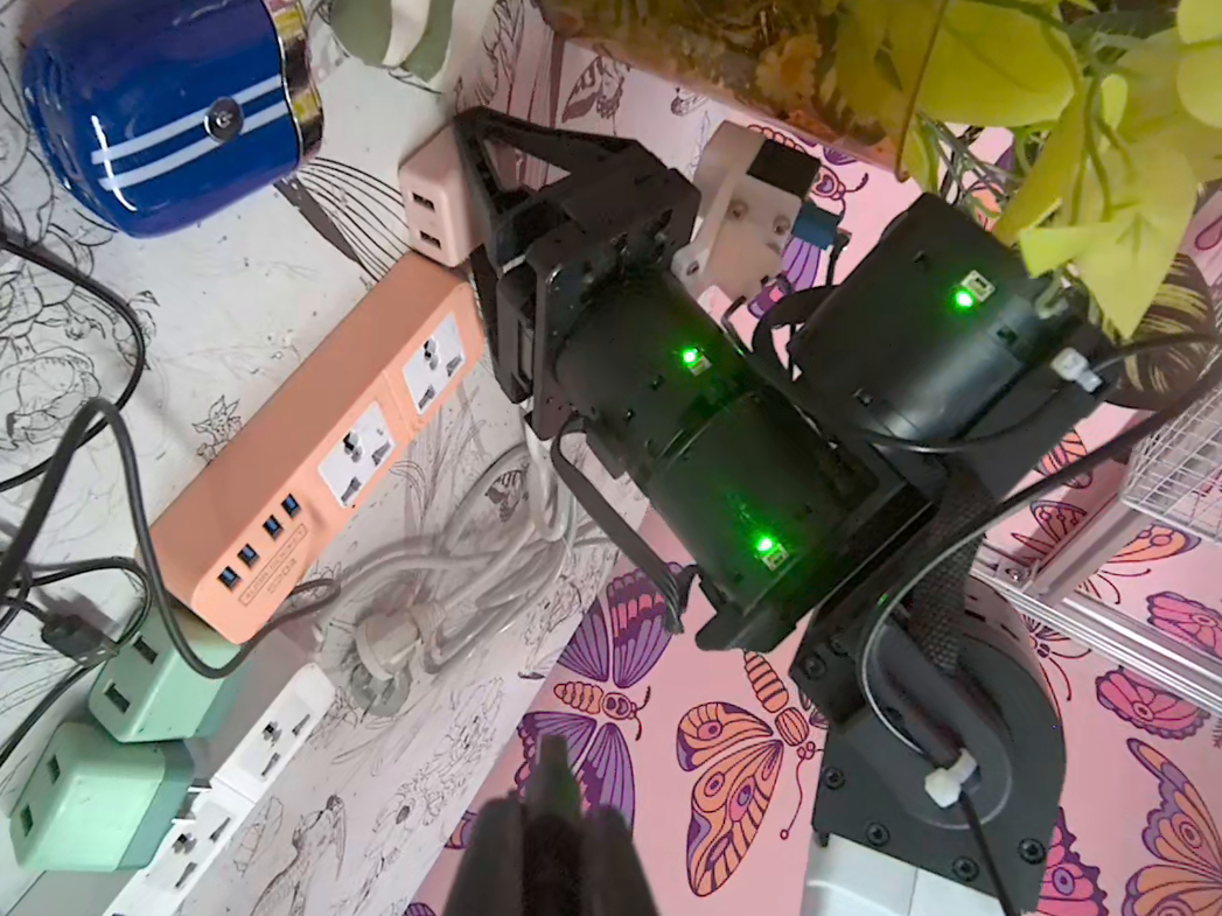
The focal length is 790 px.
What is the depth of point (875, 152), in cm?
28.8
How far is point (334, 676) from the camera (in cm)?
43.3
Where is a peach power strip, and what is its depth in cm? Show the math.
Pixel: (244, 531)
Endpoints: (183, 600), (468, 287)
Size in the image = √((468 − 183)² + (600 − 287)²) = 423 px
True size ≈ 15.3 cm
Distance = focal length × true size ÷ size in the image = 790 × 15.3 ÷ 423 = 28.6 cm
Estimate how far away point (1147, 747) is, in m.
0.77
